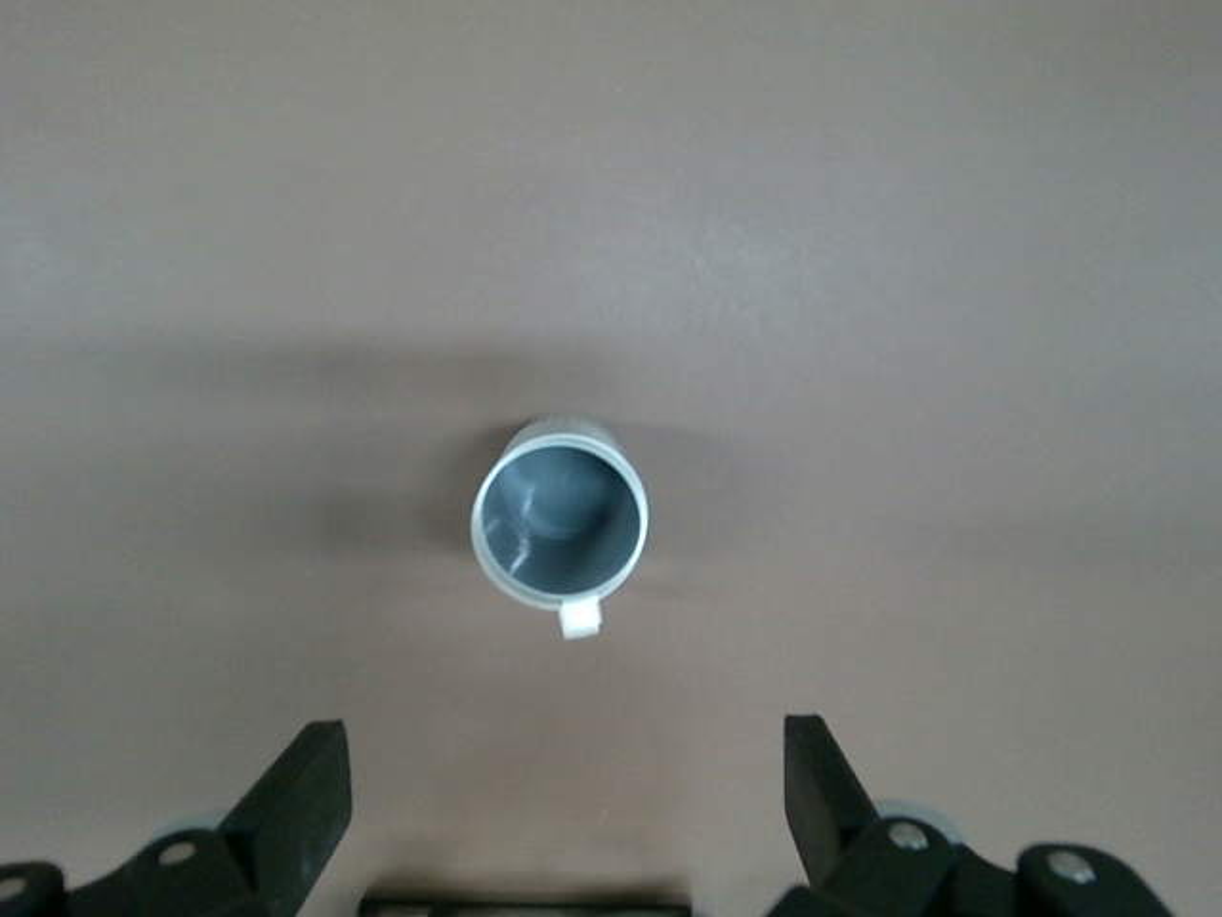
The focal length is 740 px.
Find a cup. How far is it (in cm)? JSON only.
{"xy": [562, 512], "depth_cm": 44.4}
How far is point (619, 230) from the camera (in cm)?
41.3
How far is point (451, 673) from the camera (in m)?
0.46
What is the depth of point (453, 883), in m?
0.49
